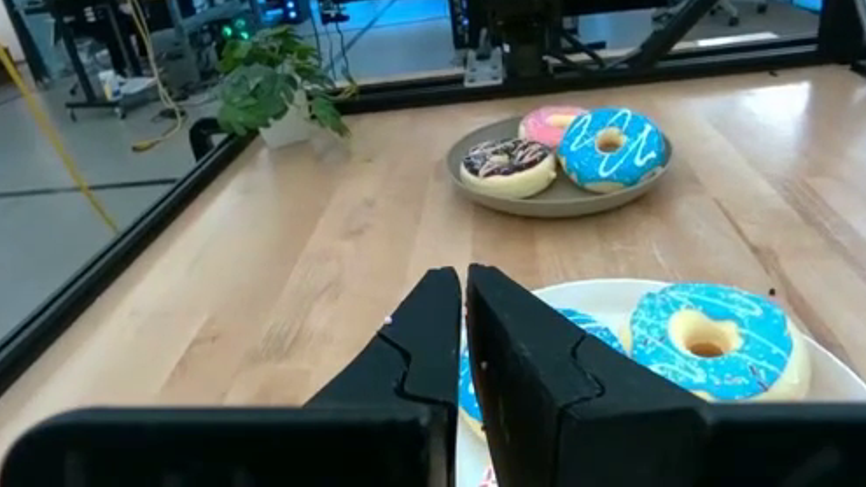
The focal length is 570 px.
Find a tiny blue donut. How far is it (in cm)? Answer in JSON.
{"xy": [611, 148], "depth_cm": 47.1}
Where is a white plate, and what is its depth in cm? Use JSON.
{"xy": [606, 298], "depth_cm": 34.0}
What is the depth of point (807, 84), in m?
0.61
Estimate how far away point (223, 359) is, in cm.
36.8
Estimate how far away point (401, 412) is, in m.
0.04
